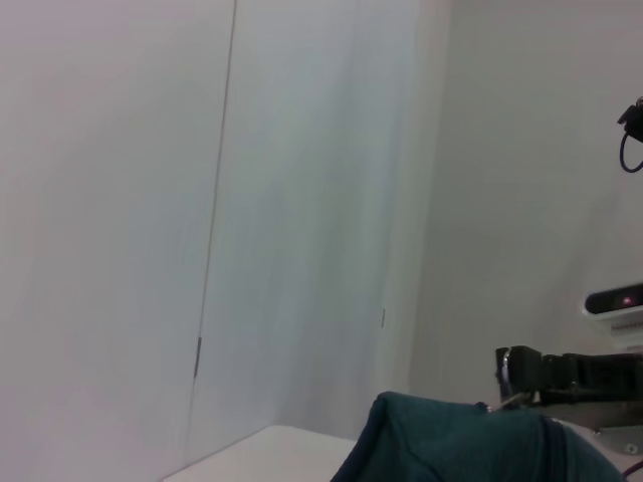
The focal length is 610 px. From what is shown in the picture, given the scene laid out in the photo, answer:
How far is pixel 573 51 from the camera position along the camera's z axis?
1.71 meters

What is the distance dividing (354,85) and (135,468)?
2.371 feet

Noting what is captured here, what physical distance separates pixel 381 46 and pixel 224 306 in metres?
0.69

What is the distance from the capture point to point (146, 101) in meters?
0.56

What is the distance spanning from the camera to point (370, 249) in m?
1.27

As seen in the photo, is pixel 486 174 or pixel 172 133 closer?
pixel 172 133

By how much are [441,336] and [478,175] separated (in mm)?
480

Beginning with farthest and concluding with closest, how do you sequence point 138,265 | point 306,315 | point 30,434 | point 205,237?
1. point 306,315
2. point 205,237
3. point 138,265
4. point 30,434

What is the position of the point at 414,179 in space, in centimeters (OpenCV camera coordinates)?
(25.3, -16.6, 156.2)

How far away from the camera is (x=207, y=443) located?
73.3 centimetres

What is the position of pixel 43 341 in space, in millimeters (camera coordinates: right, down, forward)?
(-211, 76, 480)

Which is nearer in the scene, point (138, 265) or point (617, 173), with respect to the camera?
point (138, 265)

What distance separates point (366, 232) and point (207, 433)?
0.61m

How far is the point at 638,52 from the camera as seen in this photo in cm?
166.4

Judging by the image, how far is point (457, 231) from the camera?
177.7 centimetres

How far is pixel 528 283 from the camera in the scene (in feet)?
5.64

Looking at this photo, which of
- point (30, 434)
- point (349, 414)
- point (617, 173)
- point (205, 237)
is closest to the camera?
point (30, 434)

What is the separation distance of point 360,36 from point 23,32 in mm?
728

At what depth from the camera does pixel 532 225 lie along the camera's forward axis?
5.652 feet

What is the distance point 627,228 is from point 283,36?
1.25 meters

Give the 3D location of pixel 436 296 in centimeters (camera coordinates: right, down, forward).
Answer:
(35.3, 15.4, 178.5)

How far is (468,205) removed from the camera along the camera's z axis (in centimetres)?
177.1

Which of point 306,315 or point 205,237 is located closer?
point 205,237
